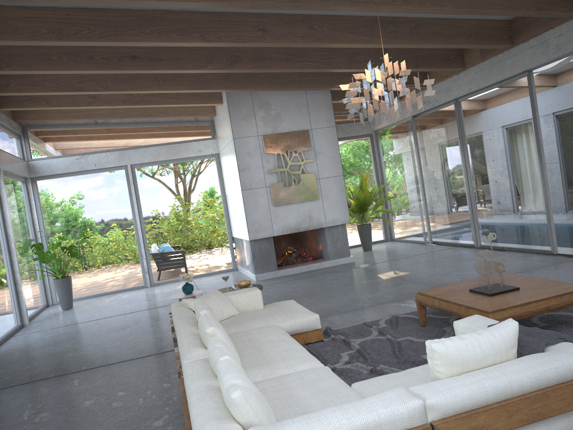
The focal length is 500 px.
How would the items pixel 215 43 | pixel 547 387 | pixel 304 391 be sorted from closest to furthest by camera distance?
1. pixel 547 387
2. pixel 304 391
3. pixel 215 43

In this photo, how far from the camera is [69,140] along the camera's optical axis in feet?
34.3

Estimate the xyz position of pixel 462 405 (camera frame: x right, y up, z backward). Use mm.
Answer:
(753, -813, -2124)

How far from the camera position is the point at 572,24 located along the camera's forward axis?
6275mm

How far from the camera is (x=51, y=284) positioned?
33.8 ft

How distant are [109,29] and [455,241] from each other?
23.7 feet

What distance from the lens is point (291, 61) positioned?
7616mm

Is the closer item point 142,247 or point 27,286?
point 27,286

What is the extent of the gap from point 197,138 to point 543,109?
8572 mm

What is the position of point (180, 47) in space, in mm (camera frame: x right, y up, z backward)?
(-1537, 2421, -7191)

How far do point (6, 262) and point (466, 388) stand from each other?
805 cm

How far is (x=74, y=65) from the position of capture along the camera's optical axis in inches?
269

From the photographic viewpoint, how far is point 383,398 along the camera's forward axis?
7.03 feet

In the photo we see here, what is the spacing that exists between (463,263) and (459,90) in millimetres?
3096

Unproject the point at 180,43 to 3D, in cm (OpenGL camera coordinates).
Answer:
(-130, 210, -609)

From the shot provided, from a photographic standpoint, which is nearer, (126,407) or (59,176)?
(126,407)

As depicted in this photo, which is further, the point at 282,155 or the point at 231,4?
the point at 282,155

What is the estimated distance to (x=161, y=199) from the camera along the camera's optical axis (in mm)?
10929

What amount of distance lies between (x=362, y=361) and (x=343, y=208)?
580cm

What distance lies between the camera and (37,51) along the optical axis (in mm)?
6706

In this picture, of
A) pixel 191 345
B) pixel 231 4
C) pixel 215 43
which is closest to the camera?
pixel 191 345

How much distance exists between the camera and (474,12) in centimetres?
582

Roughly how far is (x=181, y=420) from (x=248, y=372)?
64 cm
